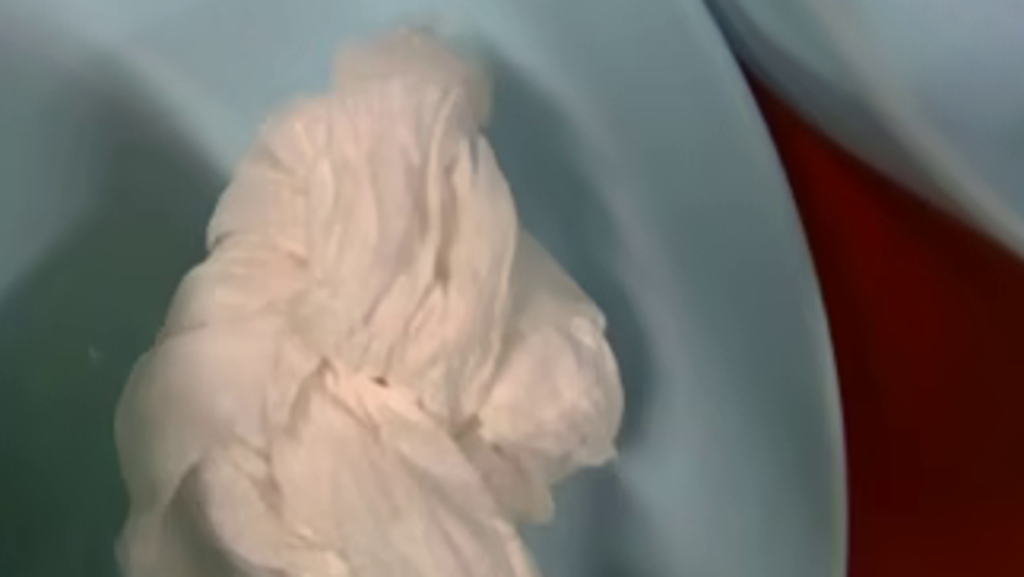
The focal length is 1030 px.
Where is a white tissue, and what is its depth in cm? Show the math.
Location: (372, 394)
Edges: (117, 436), (603, 328)
Size in the image = sqrt((603 - 117)^2 + (436 - 328)^2) = 498 px
Real size ≈ 4.4 cm
Depth = focal length * real size / size in the image = 1030 * 4.4 / 498 = 9.1 cm
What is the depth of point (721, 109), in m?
0.085
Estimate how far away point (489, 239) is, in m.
0.086
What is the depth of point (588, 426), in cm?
8.7
